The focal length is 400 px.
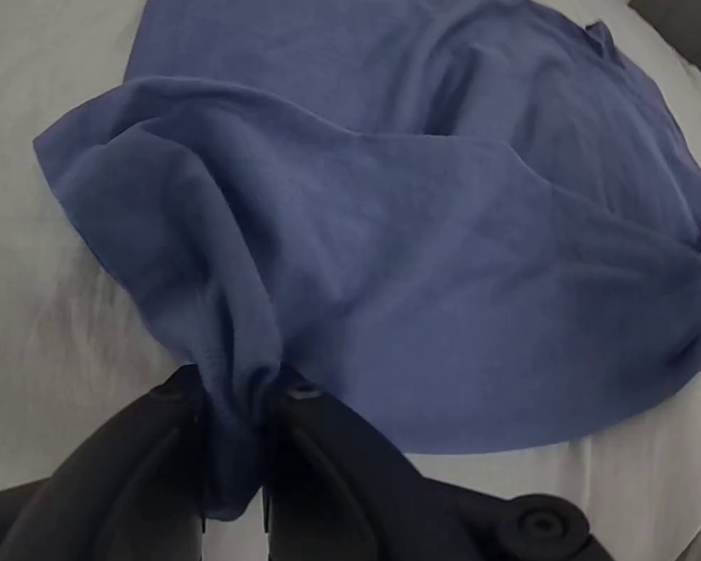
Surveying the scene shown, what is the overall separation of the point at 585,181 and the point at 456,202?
0.460 feet

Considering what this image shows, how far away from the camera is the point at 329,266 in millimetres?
141

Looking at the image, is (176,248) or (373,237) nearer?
(176,248)

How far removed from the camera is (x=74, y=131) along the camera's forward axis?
0.114m

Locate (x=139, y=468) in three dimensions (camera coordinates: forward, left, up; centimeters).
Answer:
(6.3, 3.5, -3.6)

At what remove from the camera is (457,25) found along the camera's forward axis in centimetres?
23.1

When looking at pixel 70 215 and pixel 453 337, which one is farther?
pixel 453 337

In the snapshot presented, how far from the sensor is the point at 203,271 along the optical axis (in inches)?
4.61

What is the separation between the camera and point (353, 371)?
0.142 meters

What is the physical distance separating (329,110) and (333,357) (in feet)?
0.343

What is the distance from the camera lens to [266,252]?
0.126m

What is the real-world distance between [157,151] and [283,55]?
0.294 feet

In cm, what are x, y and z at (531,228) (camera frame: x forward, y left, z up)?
(20.4, -9.6, 2.3)

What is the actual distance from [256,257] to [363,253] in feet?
0.143

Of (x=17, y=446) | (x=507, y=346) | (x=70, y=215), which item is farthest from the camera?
(x=507, y=346)

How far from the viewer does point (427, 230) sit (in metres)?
0.167

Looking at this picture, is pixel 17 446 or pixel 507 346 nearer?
pixel 17 446

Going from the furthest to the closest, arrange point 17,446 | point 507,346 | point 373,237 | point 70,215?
point 507,346 > point 373,237 > point 70,215 > point 17,446

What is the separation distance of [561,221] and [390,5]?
0.167 metres

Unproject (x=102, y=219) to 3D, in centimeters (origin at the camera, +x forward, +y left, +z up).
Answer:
(11.3, 8.0, 1.8)

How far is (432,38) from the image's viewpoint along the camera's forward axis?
0.211 meters

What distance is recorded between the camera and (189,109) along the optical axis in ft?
0.436

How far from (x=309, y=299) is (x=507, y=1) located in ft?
1.064
